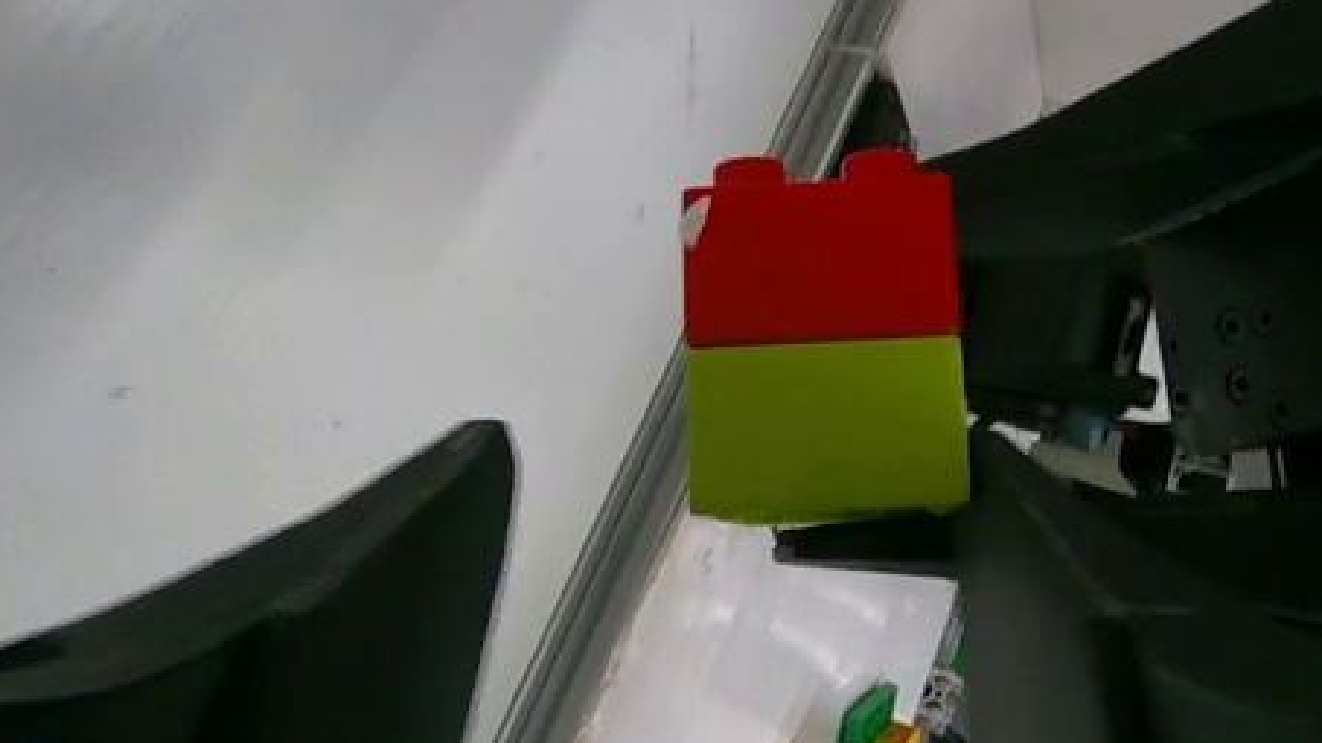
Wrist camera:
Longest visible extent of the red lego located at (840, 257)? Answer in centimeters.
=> 3.1 centimeters
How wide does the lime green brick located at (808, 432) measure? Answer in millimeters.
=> 20 millimeters
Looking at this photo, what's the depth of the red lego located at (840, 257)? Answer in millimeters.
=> 134 millimeters
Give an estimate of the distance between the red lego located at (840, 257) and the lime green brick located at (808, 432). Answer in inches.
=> 0.8 inches
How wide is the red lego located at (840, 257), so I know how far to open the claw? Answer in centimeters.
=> 1.9 centimeters
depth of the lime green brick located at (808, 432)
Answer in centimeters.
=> 13.0 centimeters
